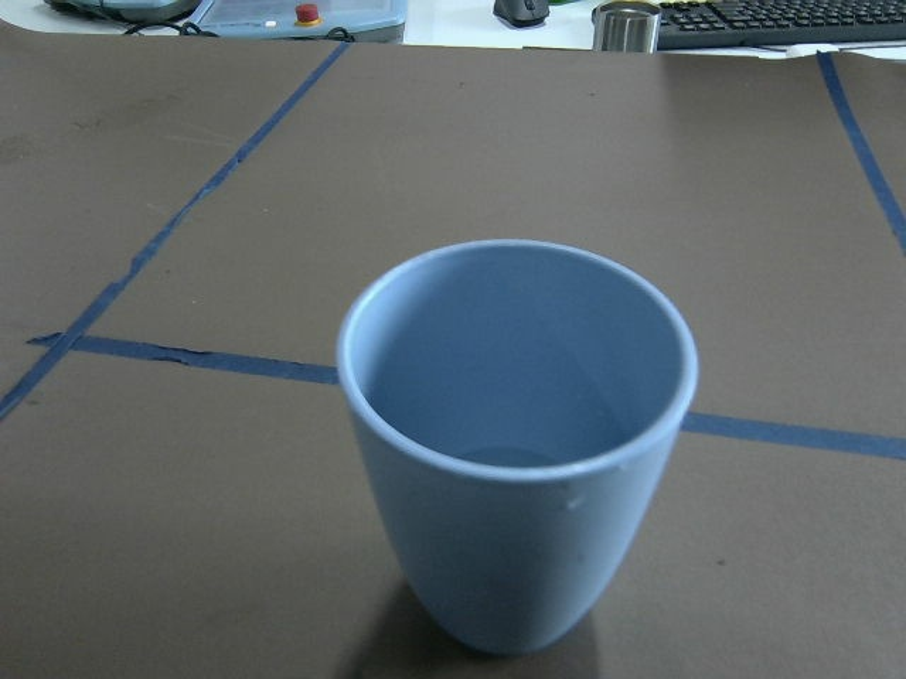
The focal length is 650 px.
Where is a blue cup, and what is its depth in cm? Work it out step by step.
Position in the image: (520, 374)
Opposite edges: (421, 600), (563, 246)
Apparent size = √((563 - 421)² + (600 - 246)²) = 381 px
Real size ≈ 10.5 cm
Distance = focal length × real size / apparent size = 650 × 10.5 / 381 = 17.9 cm
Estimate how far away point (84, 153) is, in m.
0.45
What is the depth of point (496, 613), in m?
0.17
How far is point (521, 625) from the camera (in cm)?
17.4
